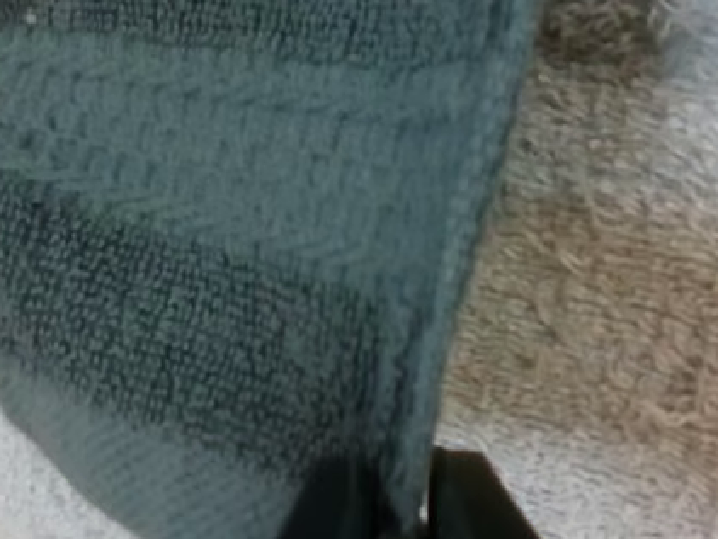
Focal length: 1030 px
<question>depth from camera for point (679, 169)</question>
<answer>141 mm</answer>
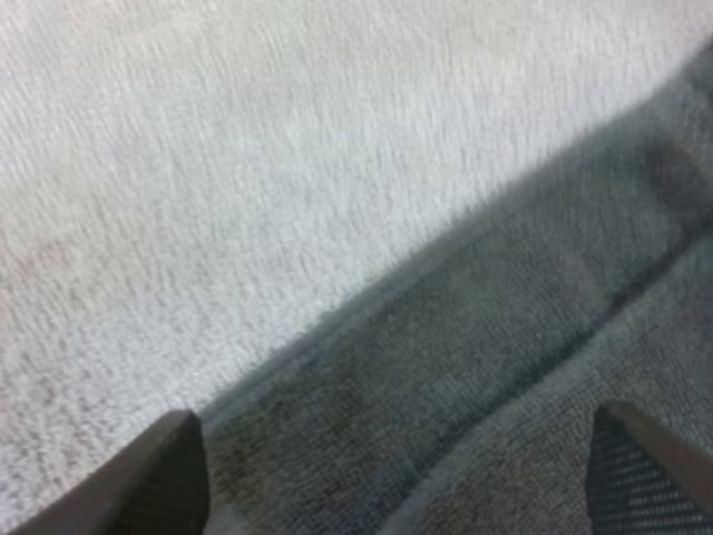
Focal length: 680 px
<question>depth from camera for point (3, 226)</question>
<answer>181 mm</answer>
